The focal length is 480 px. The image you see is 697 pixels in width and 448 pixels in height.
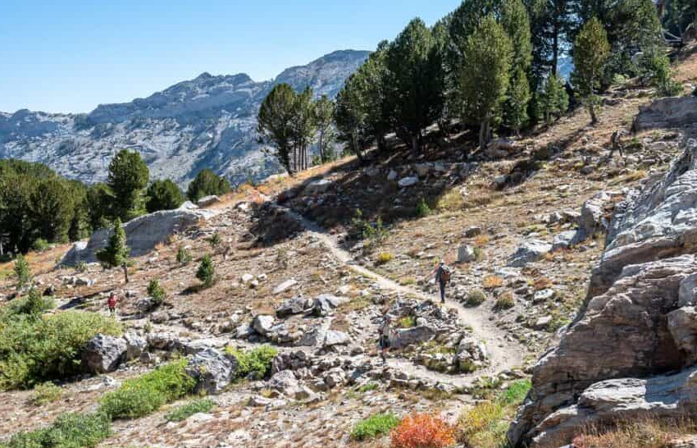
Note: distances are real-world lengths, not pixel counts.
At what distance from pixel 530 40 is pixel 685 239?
156ft

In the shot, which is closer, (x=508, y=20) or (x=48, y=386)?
(x=48, y=386)

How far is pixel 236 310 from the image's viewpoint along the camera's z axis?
27.3 metres

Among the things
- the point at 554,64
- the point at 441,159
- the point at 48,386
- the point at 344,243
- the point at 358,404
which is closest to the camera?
the point at 358,404

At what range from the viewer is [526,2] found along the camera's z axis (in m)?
56.5

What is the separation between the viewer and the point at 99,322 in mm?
23282

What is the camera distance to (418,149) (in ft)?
163

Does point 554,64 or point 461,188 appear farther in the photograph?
point 554,64

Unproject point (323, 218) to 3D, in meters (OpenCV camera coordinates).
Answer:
(-2.21, -0.48, 42.26)

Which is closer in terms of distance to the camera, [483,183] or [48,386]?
[48,386]

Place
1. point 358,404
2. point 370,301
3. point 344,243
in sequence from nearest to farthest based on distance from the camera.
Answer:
point 358,404 → point 370,301 → point 344,243

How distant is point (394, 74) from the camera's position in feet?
156

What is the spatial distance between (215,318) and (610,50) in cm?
4794

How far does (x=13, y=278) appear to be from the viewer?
149 feet

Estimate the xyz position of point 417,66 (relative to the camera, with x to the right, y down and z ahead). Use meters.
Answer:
(6.82, -15.46, 46.94)

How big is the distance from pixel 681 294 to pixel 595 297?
5.46 ft

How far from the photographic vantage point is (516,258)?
924 inches

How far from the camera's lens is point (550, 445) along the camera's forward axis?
823 cm

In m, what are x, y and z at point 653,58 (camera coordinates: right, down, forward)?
(29.22, -15.86, 45.67)

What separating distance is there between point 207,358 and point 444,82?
1497 inches

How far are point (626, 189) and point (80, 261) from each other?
4667cm

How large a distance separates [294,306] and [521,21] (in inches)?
1502

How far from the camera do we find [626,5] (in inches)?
2027
